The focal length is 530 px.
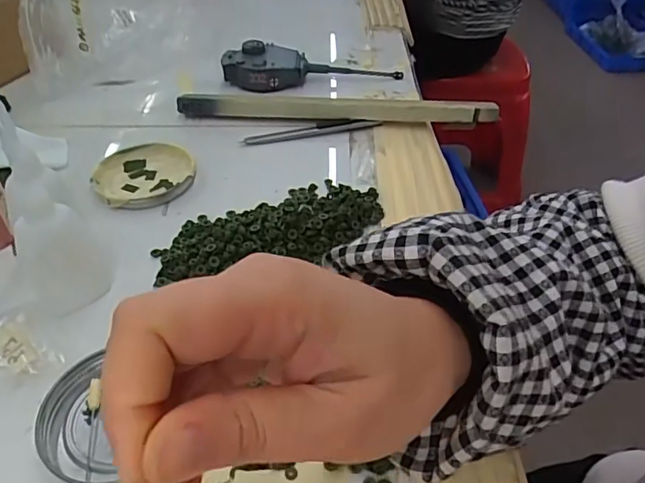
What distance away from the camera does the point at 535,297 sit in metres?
0.223

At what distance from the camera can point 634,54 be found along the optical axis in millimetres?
2435

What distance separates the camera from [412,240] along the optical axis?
0.656ft

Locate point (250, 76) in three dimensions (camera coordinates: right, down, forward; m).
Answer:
(-0.074, -0.169, 0.540)

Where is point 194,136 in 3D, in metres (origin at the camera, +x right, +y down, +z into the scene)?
(-0.118, -0.097, 0.485)

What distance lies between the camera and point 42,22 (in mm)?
532

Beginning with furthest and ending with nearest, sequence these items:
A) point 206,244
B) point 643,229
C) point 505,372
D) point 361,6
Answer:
point 361,6, point 206,244, point 643,229, point 505,372

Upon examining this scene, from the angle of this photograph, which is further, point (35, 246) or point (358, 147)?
point (358, 147)

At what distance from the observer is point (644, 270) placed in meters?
0.287

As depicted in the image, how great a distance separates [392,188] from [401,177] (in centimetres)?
1.6

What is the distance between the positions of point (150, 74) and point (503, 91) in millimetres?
991

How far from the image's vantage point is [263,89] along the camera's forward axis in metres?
0.545

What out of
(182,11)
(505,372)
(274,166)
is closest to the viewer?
(505,372)

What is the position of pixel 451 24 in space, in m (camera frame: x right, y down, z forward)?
(0.295, -0.493, 1.197)

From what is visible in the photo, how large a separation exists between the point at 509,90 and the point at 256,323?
1336 mm

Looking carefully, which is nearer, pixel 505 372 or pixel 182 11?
pixel 505 372

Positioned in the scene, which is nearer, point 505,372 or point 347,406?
point 347,406

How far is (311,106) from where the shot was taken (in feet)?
1.597

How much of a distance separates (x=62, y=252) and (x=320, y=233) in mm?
161

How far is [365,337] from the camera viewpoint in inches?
6.18

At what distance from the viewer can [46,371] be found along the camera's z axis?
0.926 feet

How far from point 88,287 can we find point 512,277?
0.242 meters
